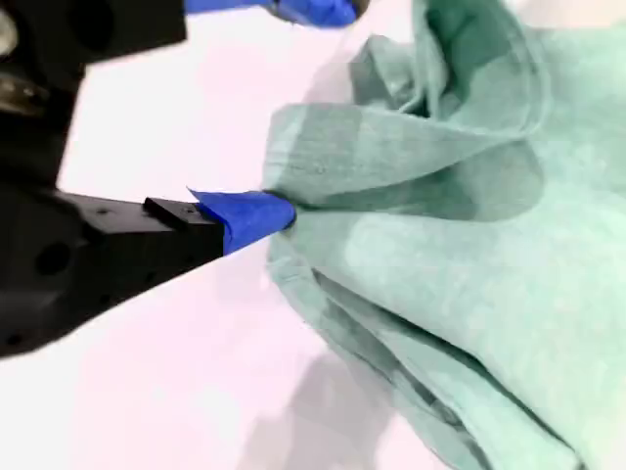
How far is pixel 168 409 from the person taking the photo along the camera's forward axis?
0.226m

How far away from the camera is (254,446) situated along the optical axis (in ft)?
0.617

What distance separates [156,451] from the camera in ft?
0.735

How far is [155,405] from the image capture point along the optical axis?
0.764ft
